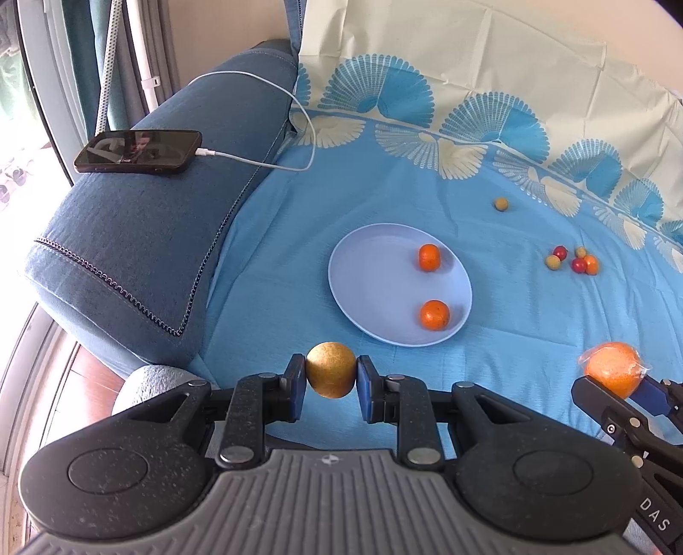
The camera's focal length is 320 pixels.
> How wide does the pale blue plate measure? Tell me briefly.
19.9 cm or so.
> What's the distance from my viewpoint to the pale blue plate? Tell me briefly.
42.2 cm, roughly.
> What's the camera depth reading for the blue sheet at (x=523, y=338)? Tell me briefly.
About 39.7 cm.
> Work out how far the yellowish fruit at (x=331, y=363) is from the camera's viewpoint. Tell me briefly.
Depth: 12.7 cm.
